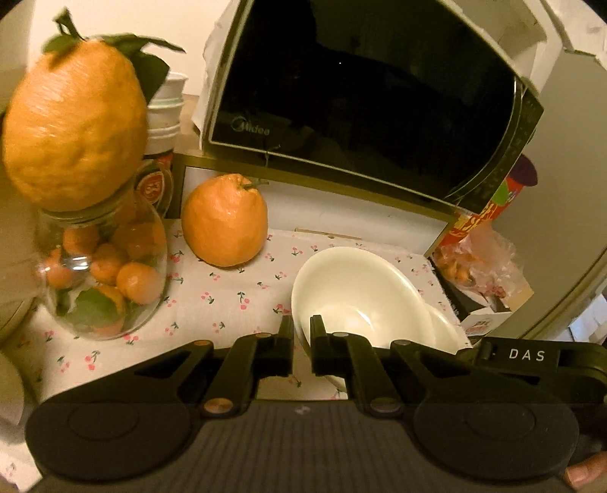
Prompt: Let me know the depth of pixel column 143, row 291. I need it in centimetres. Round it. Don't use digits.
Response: twenty-one centimetres

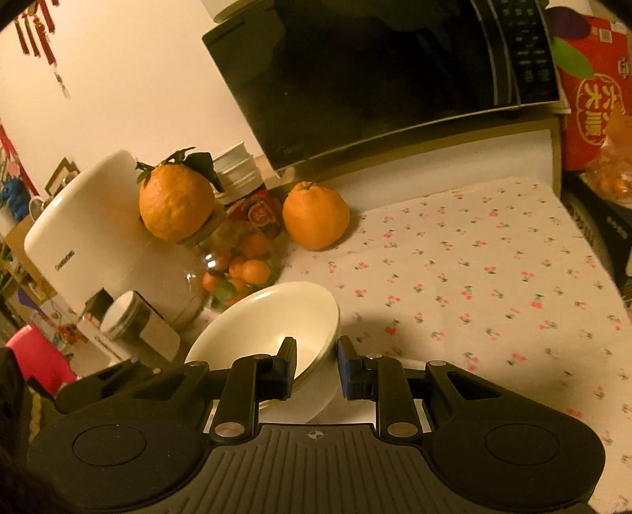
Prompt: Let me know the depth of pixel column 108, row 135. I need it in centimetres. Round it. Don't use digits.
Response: sixty-six centimetres

